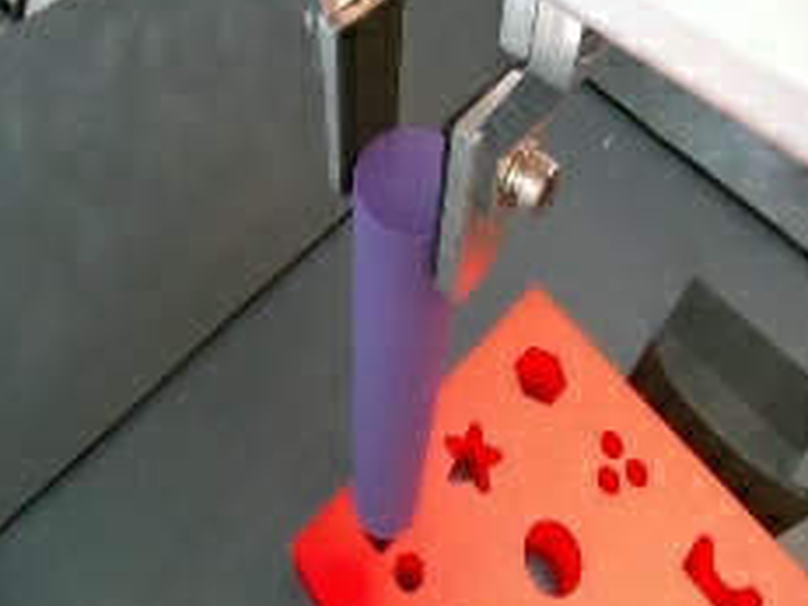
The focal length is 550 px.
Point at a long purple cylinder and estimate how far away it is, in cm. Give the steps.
Pixel: (386, 345)
Edges: (355, 333), (446, 335)
Apparent span = sqrt((446 - 355)^2 + (335 - 333)^2) = 91 px
Actual span ≈ 3.0 cm
Distance = focal length * actual span / apparent span = 550 * 3.0 / 91 = 18.1 cm
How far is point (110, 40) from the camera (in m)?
0.387
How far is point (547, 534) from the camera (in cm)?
35.0
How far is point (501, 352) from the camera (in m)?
0.390
